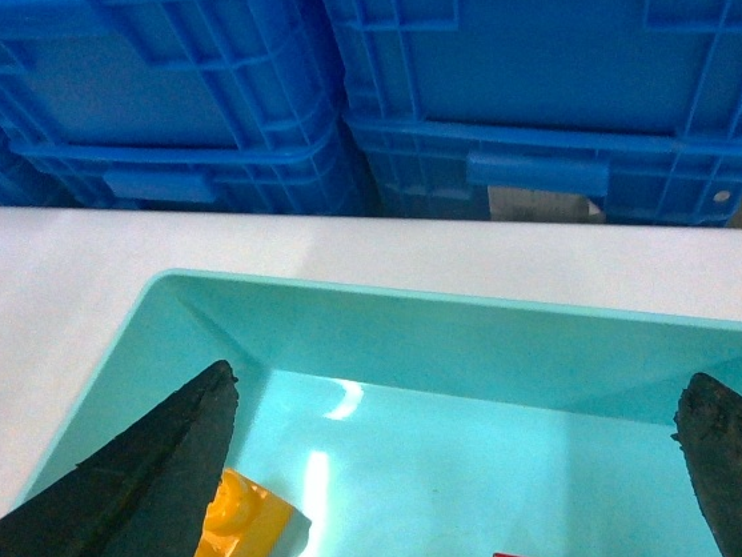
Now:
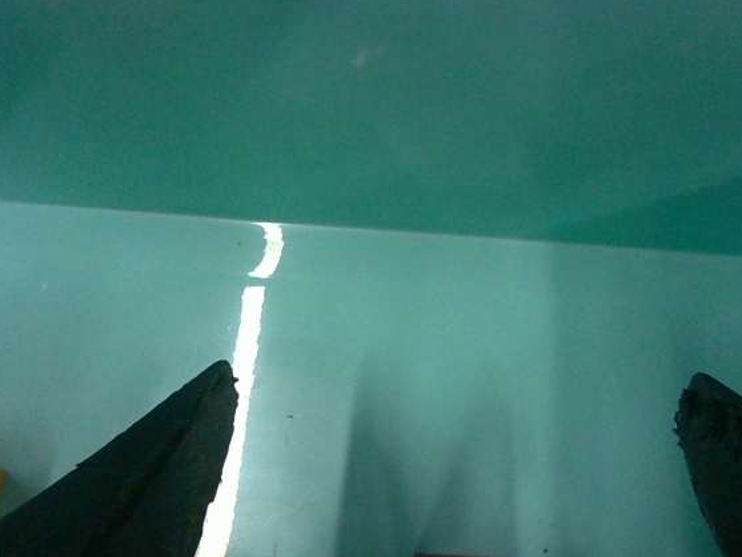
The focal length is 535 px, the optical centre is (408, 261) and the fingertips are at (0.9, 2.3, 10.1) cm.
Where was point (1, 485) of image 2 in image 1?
[289, 516]
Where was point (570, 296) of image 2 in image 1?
[576, 439]
